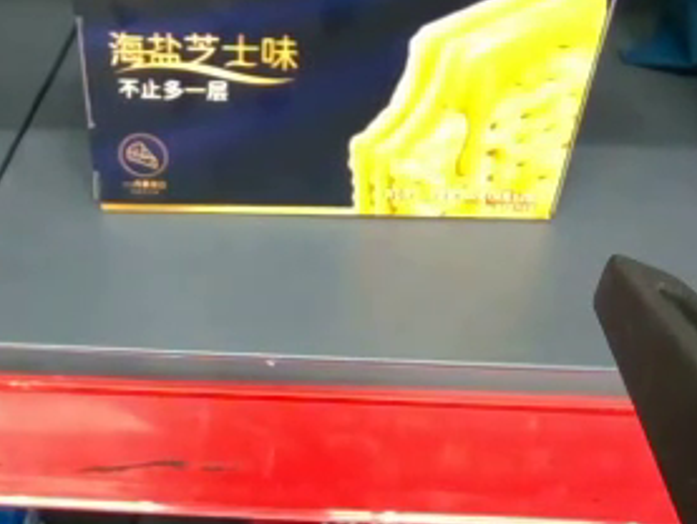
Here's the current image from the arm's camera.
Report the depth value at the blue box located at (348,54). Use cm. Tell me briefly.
I'd estimate 27.0 centimetres.
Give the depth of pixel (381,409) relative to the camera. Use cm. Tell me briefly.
23.9 centimetres, roughly.
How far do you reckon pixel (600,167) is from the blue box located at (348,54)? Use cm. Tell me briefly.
About 12.7 centimetres.
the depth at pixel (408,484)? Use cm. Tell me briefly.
Around 25.0 centimetres.
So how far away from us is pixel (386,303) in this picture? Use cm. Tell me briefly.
That's 26.3 centimetres.
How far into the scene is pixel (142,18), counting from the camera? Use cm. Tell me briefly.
Approximately 25.8 centimetres.
